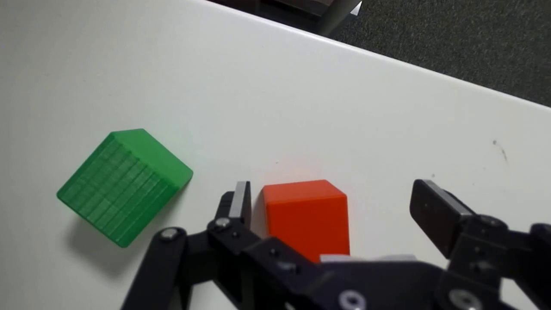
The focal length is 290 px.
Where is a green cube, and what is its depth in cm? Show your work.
Location: (122, 185)
Endpoints: (91, 154), (157, 213)
Apparent size = √((157 − 91)² + (213 − 154)²) = 89 px
Real size ≈ 4.8 cm
Distance = focal length × real size / apparent size = 290 × 4.8 / 89 = 15.6 cm
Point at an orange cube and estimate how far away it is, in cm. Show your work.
Location: (308, 220)
Endpoints: (265, 226), (348, 217)
Apparent size = √((348 − 265)² + (226 − 217)²) = 83 px
Real size ≈ 5.0 cm
Distance = focal length × real size / apparent size = 290 × 5.0 / 83 = 17.5 cm
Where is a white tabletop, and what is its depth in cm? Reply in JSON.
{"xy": [344, 120], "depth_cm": 22.2}
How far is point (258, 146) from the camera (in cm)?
21.9
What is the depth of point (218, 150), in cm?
21.7
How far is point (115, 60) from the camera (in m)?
0.205
